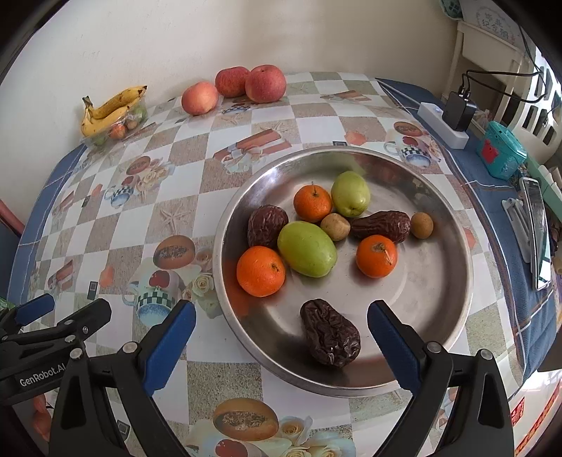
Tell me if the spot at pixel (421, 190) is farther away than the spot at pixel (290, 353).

Yes.

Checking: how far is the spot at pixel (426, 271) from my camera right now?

Approx. 17.0 cm.

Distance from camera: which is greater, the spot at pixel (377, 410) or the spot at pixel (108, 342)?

The spot at pixel (108, 342).

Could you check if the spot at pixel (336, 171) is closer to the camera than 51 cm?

Yes.

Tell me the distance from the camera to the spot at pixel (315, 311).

Approx. 15.0 cm.

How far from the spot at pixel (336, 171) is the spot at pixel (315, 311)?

Approx. 15.1 cm.

